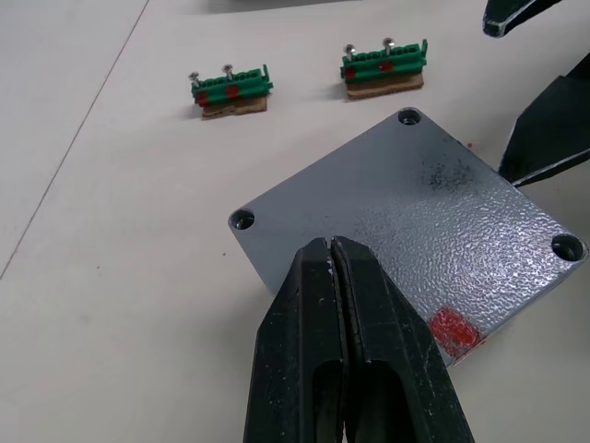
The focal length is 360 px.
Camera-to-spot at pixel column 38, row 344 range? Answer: roughly 169mm
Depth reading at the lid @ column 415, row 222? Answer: roughly 110mm
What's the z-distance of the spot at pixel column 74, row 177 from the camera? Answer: roughly 222mm
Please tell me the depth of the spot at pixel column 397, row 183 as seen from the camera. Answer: roughly 117mm
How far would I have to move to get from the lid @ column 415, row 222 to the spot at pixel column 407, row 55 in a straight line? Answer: roughly 142mm
